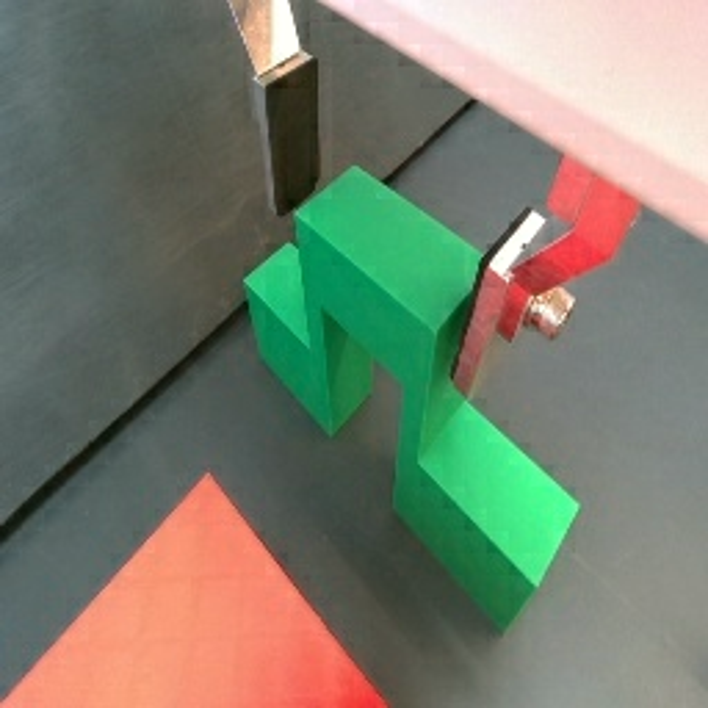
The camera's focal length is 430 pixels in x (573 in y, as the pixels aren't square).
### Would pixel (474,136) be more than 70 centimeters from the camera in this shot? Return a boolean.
false

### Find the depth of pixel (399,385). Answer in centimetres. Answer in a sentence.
The estimated depth of pixel (399,385) from the camera is 23.6 centimeters.

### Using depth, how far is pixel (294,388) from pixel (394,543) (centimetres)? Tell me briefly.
Straight-line distance, pixel (294,388) to pixel (394,543): 7.9 centimeters.

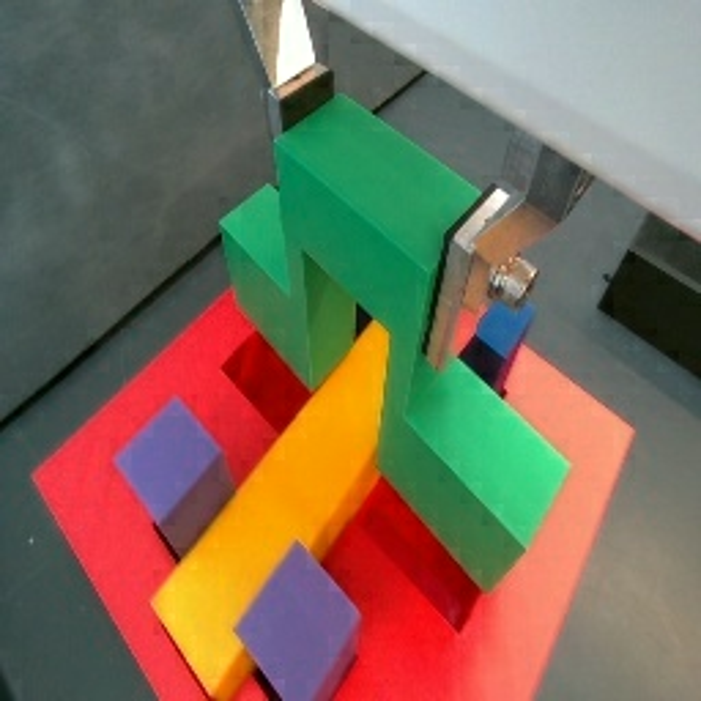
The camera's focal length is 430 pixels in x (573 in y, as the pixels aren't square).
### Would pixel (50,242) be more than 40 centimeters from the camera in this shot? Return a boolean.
false

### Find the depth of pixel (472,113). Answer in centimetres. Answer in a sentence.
The estimated depth of pixel (472,113) from the camera is 48.1 centimeters.

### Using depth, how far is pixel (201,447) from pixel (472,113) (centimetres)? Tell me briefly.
Straight-line distance, pixel (201,447) to pixel (472,113): 44.0 centimeters.

